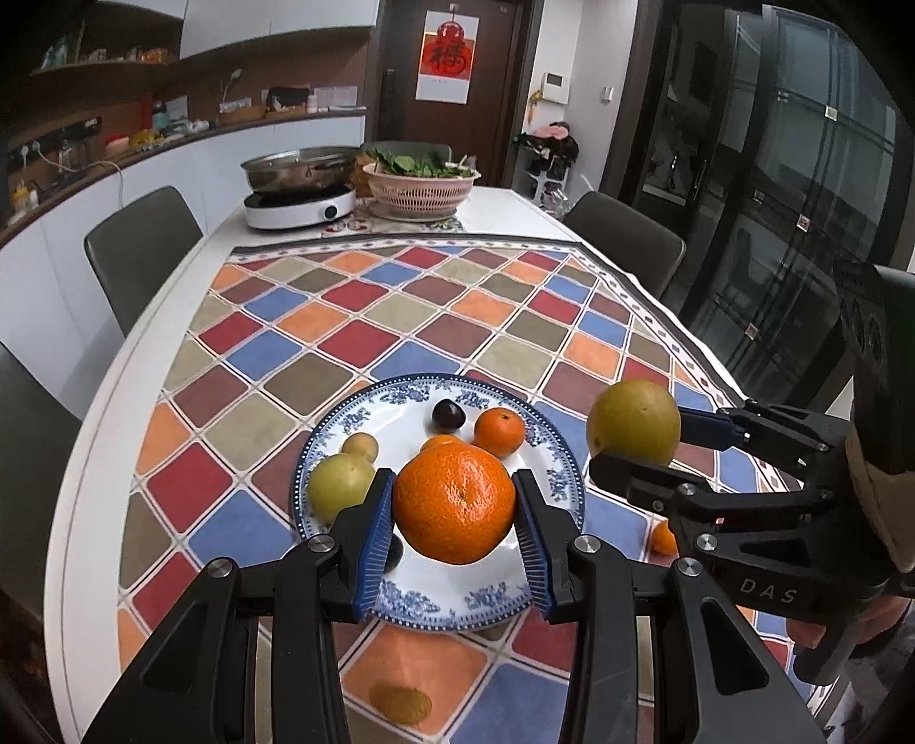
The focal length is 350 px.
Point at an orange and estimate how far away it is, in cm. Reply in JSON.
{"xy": [452, 505], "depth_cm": 9.2}
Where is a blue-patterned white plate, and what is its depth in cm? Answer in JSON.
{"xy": [424, 595], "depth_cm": 19.2}
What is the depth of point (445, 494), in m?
0.094
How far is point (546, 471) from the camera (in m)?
0.270
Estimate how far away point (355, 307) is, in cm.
41.9
